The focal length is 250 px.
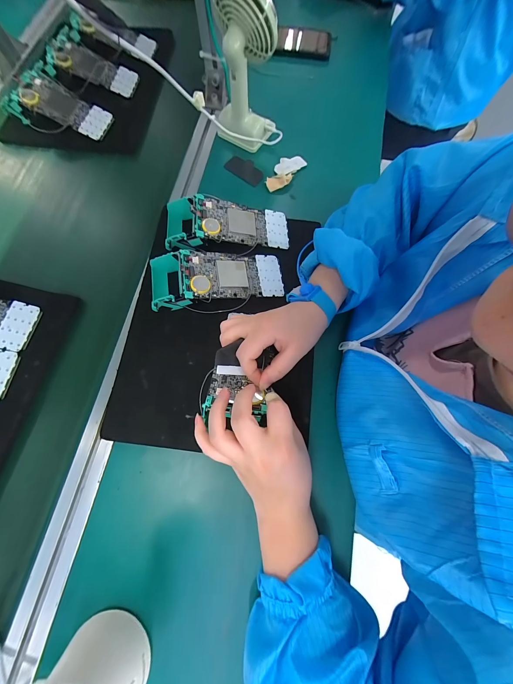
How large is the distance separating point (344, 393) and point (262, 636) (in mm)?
231

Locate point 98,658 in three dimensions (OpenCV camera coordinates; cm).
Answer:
(-13.4, 26.8, 21.6)

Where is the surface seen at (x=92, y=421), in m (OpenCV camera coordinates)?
(-0.206, 0.100, 0.319)

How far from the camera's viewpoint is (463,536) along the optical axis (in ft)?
0.489

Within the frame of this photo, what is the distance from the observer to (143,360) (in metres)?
0.334

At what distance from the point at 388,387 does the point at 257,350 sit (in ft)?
0.453

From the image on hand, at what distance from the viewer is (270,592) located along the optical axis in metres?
0.226

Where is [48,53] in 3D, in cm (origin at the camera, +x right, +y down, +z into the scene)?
(-35.7, -49.4, 43.6)

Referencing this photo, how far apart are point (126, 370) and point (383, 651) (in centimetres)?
37.1

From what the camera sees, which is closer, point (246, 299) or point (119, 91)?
point (246, 299)

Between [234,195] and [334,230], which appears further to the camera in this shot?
[234,195]

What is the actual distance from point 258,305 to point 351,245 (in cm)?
13.5

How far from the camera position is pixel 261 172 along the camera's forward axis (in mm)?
430

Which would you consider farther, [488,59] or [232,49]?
[488,59]

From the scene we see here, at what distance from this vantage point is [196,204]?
350 mm

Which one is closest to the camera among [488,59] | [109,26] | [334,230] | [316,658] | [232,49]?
[316,658]

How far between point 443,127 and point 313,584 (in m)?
0.941

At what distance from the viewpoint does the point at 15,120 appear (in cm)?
43.9

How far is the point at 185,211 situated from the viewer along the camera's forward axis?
37.5 cm

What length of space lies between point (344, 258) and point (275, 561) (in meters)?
0.310

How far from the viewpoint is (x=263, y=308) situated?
0.352 metres

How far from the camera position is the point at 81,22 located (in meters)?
0.452

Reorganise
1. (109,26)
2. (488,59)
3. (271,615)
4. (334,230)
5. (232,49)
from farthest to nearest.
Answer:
(488,59) > (109,26) > (232,49) > (334,230) > (271,615)
